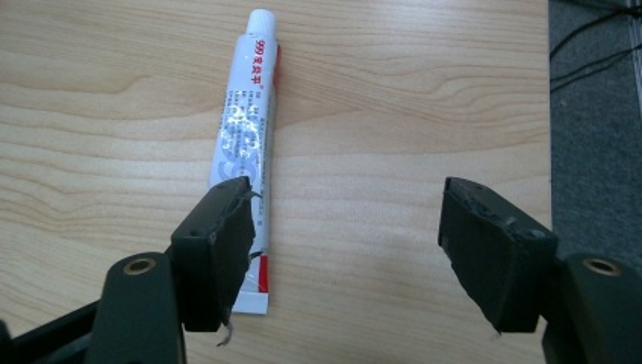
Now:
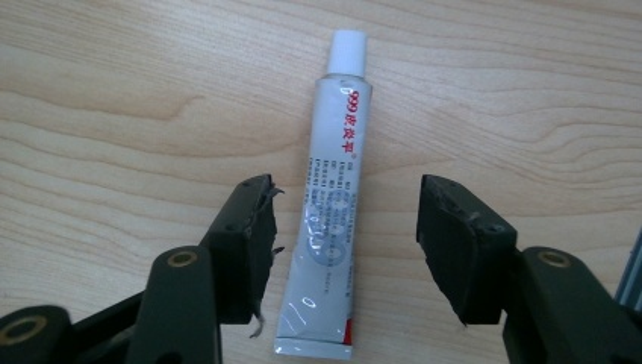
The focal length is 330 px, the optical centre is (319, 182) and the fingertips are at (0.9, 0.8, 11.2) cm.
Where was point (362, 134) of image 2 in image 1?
[270, 72]
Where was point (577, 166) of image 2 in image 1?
[473, 109]
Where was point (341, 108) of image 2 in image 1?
[250, 52]
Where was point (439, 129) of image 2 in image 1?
[346, 87]
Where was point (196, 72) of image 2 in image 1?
[147, 60]
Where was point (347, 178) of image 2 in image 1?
[255, 104]
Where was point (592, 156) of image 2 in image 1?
[483, 101]
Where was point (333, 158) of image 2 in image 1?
[243, 88]
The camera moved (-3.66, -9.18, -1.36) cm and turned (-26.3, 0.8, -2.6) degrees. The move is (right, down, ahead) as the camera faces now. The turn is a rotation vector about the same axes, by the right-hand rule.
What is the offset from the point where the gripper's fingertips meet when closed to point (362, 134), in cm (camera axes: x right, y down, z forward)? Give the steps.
In image 1: (270, 72)
Lens distortion: small
Corrected for the turn = (270, 72) rotated by (26.3, -0.8, 2.6) degrees = (259, -149)
Parallax in y = -149 - 134 = -283 px
Pixels from centre = -149 - 182 = -331 px
Depth = (focal length * move down - pixels from centre * move ahead) / parallax = (330 * (-9.18) - (-331) * (-1.36)) / (-283) = (-3029.4 - 450.16) / (-283) = -3479.56 / (-283) = 12.3 cm
Right of the camera = (x - centre x) * depth / focal length = (362 - 319) * 12.3 / 330 = 1.6 cm
Down from the camera = (y - centre y) * depth / focal length = (134 - 182) * 12.3 / 330 = -1.8 cm
From the fingertips = (right, down, depth) - fingertips = (1.6, -1.8, 12.3) - (0.9, 0.8, 11.2) = (0.7, -2.6, 1.1) cm
Between the fingers? no
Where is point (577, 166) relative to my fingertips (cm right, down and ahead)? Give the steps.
In image 1: (473, 109)
Lens distortion: small
Corrected for the turn = (473, 109) rotated by (26.3, -0.8, 2.6) degrees = (512, -72)
Parallax in y = -72 - 166 = -238 px
Pixels from centre = -72 - 182 = -254 px
Depth = (focal length * move down - pixels from centre * move ahead) / parallax = (330 * (-9.18) - (-254) * (-1.36)) / (-238) = (-3029.4 - 345.44) / (-238) = -3374.84 / (-238) = 14.2 cm
Right of the camera = (x - centre x) * depth / focal length = (577 - 319) * 14.2 / 330 = 11.1 cm
Down from the camera = (y - centre y) * depth / focal length = (166 - 182) * 14.2 / 330 = -0.7 cm
From the fingertips = (right, down, depth) - fingertips = (11.1, -0.7, 14.2) - (0.9, 0.8, 11.2) = (10.2, -1.5, 3.0) cm
Between the fingers? no
